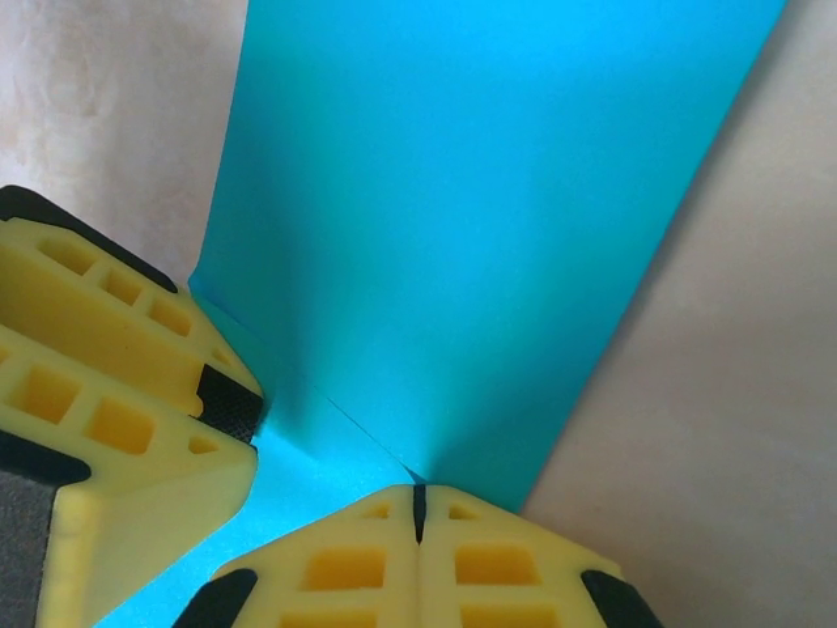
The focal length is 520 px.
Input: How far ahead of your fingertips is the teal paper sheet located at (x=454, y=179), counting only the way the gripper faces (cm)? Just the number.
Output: 2.1
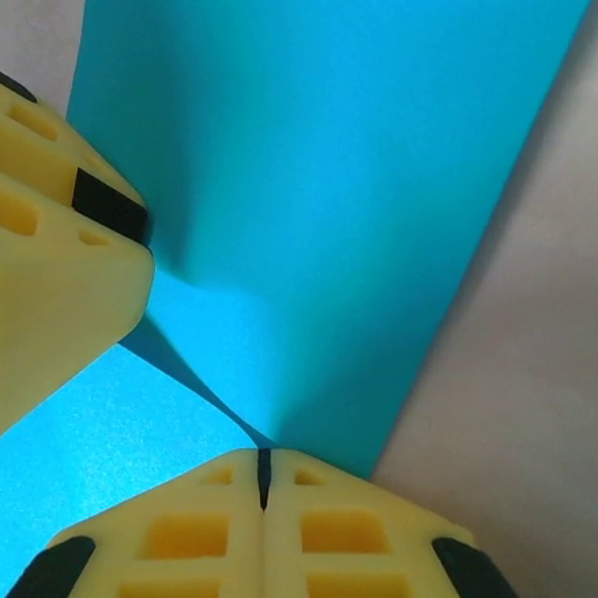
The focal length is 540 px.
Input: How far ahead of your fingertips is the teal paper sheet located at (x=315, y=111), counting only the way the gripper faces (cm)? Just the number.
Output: 1.9
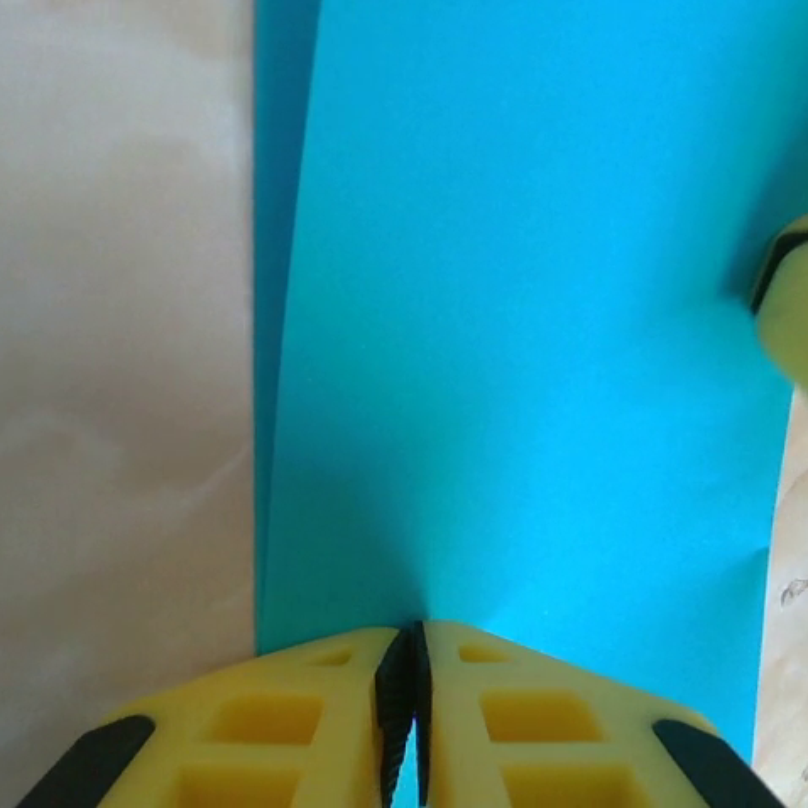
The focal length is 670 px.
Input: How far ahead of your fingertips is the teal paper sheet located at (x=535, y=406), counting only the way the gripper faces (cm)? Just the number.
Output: 1.1
